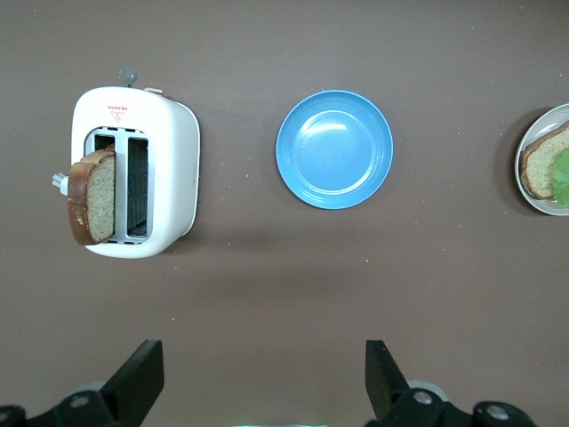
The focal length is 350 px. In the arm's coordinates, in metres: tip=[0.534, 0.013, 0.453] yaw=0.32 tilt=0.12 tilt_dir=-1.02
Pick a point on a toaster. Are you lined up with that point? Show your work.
Toaster: at (153, 131)
Spot straight below the gripper: (274, 198)
Offset right in the image ≈ -0.148 m
Offset up in the image ≈ 0.114 m
Image right, in the arm's axes = (cos(yaw), sin(yaw)) = (cos(0.32), sin(0.32)) = (0.949, 0.315)
Image up, in the arm's axes = (-sin(yaw), cos(yaw)) = (-0.315, 0.949)
Move = offset right * image right + offset up * image up = -0.148 * (0.949, 0.315) + 0.114 * (-0.315, 0.949) = (-0.176, 0.062) m
Goal = tip + move = (0.534, 0.013) + (-0.176, 0.062) = (0.358, 0.075) m
Distance to move = sqrt((-0.176)^2 + 0.062^2) = 0.187 m
Lined up (within 0.02 m)? 0.187 >= 0.02, so no
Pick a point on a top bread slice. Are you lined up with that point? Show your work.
Top bread slice: at (92, 175)
Spot straight below the gripper: (274, 198)
Offset right in the image ≈ -0.198 m
Offset up in the image ≈ 0.066 m
Image right, in the arm's axes = (cos(yaw), sin(yaw)) = (cos(0.32), sin(0.32)) = (0.949, 0.315)
Image up, in the arm's axes = (-sin(yaw), cos(yaw)) = (-0.315, 0.949)
Move = offset right * image right + offset up * image up = -0.198 * (0.949, 0.315) + 0.066 * (-0.315, 0.949) = (-0.209, 0.000) m
Goal = tip + move = (0.534, 0.013) + (-0.209, 0.000) = (0.325, 0.013) m
Distance to move = sqrt((-0.209)^2 + 0.000^2) = 0.209 m
Lined up (within 0.02 m)? 0.209 >= 0.02, so no
